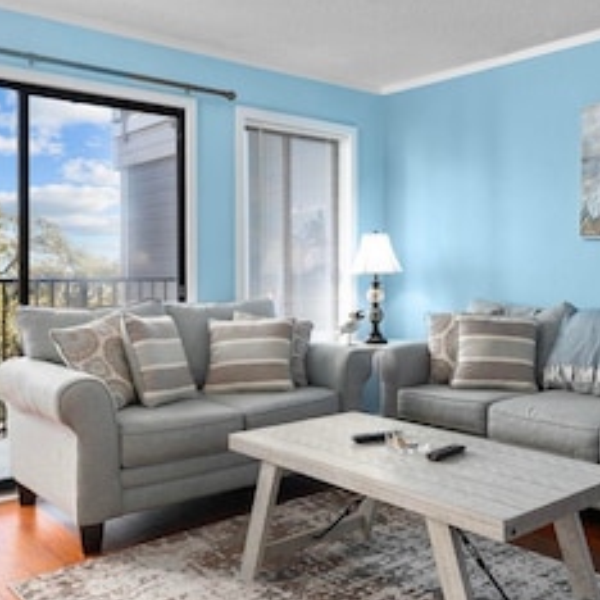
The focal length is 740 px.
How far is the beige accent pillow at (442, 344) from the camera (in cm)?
384.4
